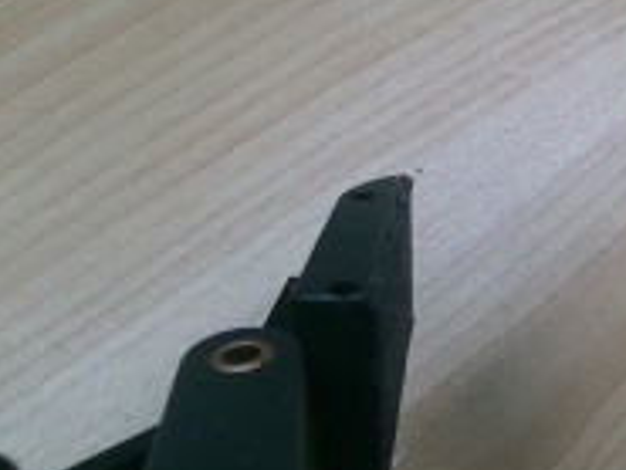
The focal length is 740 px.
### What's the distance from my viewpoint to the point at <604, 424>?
4.8 in

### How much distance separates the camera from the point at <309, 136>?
6.2 in

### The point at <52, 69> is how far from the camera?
6.8 in

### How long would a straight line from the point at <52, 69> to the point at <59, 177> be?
1.1 in

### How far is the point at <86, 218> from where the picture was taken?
6.1 in

